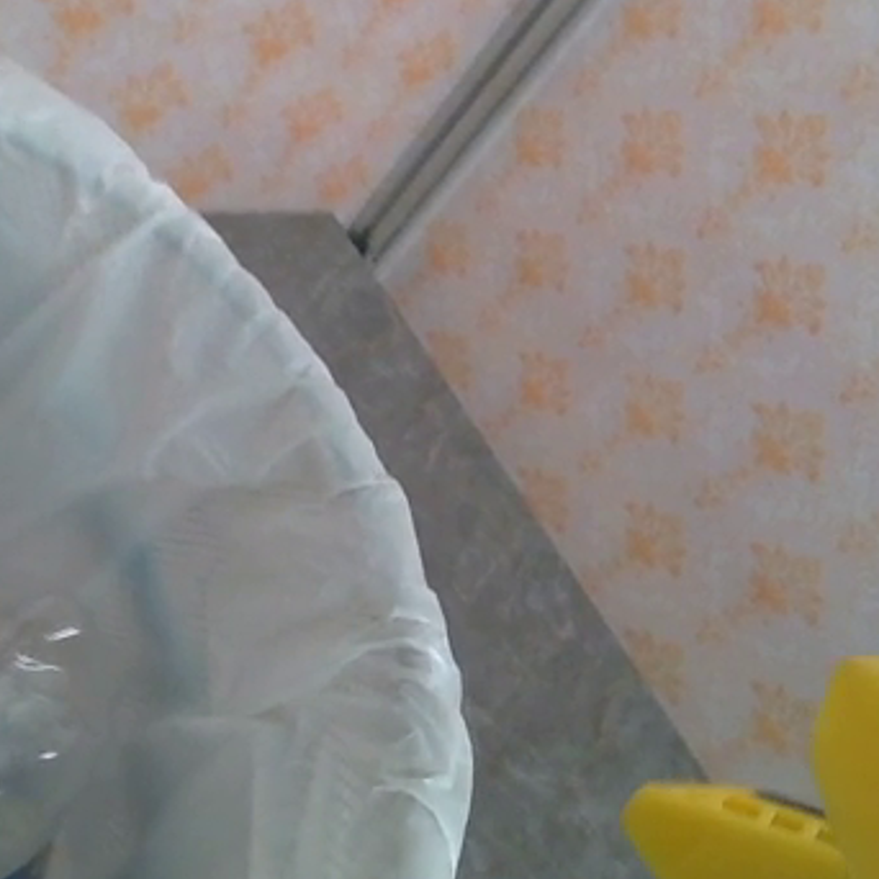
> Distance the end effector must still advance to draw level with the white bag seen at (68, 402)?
0.179 m or so.
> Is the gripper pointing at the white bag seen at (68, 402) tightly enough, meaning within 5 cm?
no
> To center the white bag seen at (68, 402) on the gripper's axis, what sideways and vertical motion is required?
Move the gripper 0.069 m left and 0.072 m down.
